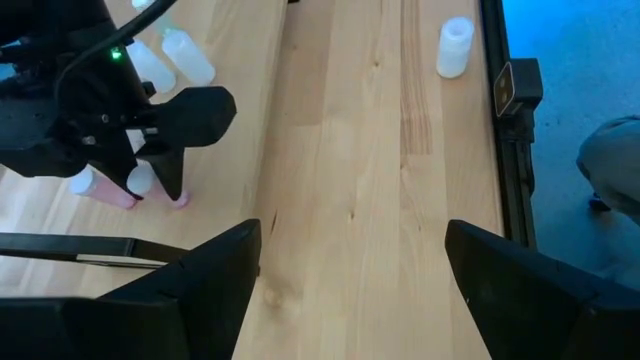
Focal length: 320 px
Query: Nudging the white bottle at (456, 33) sideways with fingers on its right side in the camera's view: away from the gripper or toward the gripper?
Result: toward the gripper
Query: Suppose the gripper grabbed at its current spot and missed the white-topped bottle at (143, 184); from the camera's view, was the miss to the right or left of the white-topped bottle at (143, 184)?
Result: right
Query: If this image were mirrored top-to-bottom, would the white-topped bottle at (143, 184) then be to the left or right of the white bottle at (456, 33)?
Result: left
